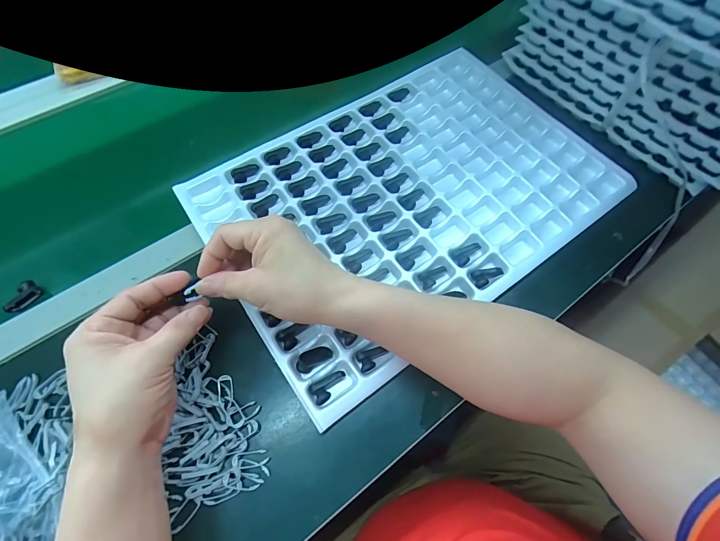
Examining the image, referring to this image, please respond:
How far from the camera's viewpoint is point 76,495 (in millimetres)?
215

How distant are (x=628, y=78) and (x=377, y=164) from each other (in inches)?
12.47

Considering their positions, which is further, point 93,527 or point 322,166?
point 322,166

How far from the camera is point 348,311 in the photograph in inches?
10.59

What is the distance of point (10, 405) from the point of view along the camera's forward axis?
307 millimetres

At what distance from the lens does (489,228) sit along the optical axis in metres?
0.395

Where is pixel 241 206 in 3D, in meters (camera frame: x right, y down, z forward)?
(-0.139, -0.075, 0.394)

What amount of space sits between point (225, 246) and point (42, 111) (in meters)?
0.456

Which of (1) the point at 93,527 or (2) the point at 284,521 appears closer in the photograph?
(1) the point at 93,527

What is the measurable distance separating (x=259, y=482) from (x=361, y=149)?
38.0 cm

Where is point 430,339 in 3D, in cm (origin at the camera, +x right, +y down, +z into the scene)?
(5.8, 5.7, 28.0)

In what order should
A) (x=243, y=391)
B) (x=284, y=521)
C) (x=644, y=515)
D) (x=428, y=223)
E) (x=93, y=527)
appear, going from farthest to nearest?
1. (x=428, y=223)
2. (x=243, y=391)
3. (x=284, y=521)
4. (x=644, y=515)
5. (x=93, y=527)

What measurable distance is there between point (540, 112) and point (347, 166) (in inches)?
11.03

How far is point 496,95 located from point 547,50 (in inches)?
3.19

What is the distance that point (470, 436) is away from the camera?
51.9 cm

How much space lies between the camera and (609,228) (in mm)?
399

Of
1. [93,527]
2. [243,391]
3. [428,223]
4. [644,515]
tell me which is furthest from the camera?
[428,223]

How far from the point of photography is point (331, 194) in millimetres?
413

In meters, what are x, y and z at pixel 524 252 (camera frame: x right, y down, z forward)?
(0.190, -0.021, 0.389)

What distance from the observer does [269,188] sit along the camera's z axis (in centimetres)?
41.1

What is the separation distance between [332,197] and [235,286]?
0.184 meters

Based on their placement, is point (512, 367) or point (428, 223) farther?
point (428, 223)

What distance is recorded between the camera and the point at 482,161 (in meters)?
0.446
